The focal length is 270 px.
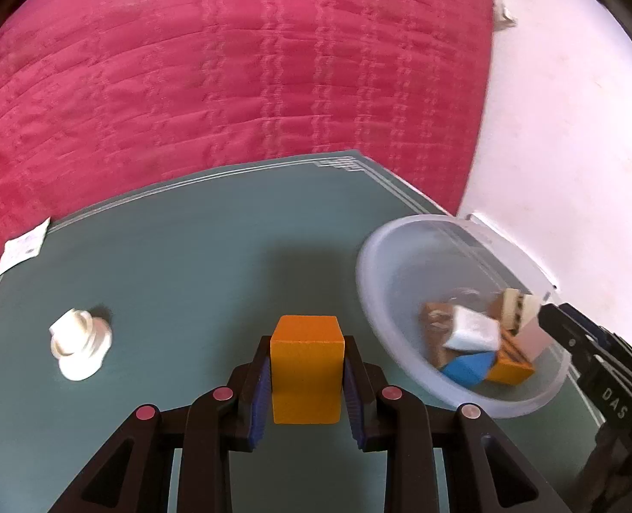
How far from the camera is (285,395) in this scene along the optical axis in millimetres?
102

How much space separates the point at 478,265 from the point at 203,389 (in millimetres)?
307

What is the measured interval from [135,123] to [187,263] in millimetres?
298

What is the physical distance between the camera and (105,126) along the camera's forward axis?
0.298m

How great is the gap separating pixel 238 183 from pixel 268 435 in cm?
35.0

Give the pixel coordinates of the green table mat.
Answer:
(204, 247)

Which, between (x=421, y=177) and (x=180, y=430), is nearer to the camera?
(x=180, y=430)

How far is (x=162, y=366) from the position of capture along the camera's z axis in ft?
0.537

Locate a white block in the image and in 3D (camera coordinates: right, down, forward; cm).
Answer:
(474, 334), at (11.2, 5.3, 15.7)

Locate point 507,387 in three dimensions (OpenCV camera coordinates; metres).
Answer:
(0.161, 0.105, 0.157)

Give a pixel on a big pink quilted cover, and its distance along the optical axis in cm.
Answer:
(222,67), 34.1 cm

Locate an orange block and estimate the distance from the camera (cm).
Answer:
[307, 364], 10.1 cm

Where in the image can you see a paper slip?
(23,249)

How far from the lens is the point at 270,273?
24.7 cm

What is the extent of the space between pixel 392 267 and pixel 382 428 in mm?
191

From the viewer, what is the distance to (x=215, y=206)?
337 mm

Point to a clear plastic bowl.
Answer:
[376,298]

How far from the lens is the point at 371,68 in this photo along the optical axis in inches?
17.46

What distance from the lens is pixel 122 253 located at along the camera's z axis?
25.8cm

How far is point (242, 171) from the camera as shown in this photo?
1.395ft

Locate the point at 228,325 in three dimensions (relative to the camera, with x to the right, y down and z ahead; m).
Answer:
(-0.070, 0.055, 0.199)

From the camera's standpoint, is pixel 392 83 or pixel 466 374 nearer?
pixel 466 374

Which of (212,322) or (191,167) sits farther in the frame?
(191,167)
